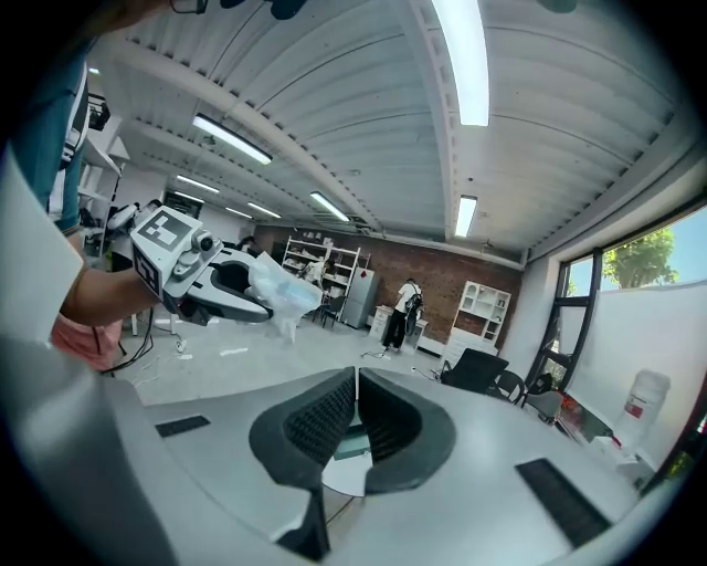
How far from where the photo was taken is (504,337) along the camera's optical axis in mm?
3164

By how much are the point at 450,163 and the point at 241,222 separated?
741.1 cm

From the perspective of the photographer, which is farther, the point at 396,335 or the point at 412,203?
the point at 396,335

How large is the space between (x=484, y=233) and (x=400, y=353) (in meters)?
3.351

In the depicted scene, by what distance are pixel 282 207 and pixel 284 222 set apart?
0.684 meters

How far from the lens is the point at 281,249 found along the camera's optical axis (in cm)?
602.3

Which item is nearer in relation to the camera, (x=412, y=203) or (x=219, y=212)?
(x=412, y=203)

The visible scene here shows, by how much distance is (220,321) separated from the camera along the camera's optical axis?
2.539 meters

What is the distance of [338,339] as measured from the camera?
3.492m

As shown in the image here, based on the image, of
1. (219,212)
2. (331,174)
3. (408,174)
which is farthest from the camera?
(219,212)

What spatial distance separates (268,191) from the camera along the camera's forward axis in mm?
4400

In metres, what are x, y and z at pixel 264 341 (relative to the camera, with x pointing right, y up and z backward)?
(-1.489, -0.927, -2.509)

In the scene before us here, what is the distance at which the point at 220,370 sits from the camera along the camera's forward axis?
4.923 ft

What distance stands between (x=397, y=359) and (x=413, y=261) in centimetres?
270.1

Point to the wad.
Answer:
[283,293]

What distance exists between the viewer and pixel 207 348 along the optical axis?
68.28 inches

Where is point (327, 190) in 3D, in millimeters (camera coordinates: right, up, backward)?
(-632, 2230, -3612)

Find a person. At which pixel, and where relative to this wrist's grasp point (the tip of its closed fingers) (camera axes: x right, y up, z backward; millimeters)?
(404, 308), offset (1083, -454, -3355)

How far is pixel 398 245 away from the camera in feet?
15.778
